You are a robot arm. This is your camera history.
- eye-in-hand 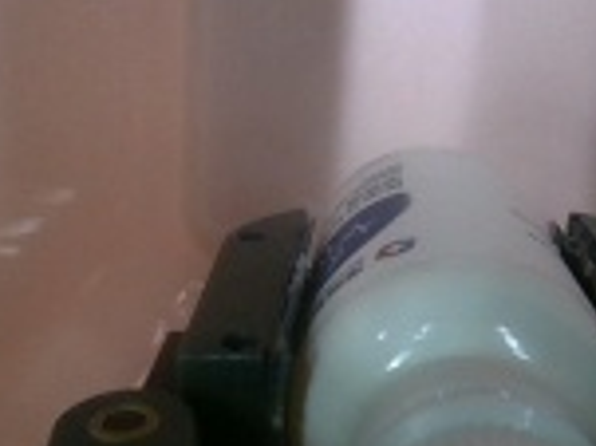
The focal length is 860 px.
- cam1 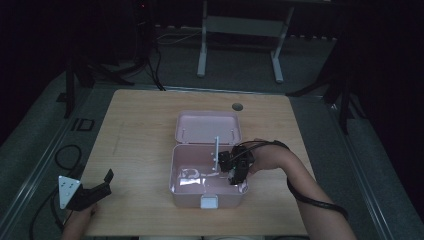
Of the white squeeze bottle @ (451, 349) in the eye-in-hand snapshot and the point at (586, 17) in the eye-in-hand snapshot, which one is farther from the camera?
the point at (586, 17) in the eye-in-hand snapshot
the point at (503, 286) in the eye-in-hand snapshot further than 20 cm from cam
no
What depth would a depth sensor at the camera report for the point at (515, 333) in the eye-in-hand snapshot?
7.5 cm
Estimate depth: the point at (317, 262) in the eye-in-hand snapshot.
9.8 cm
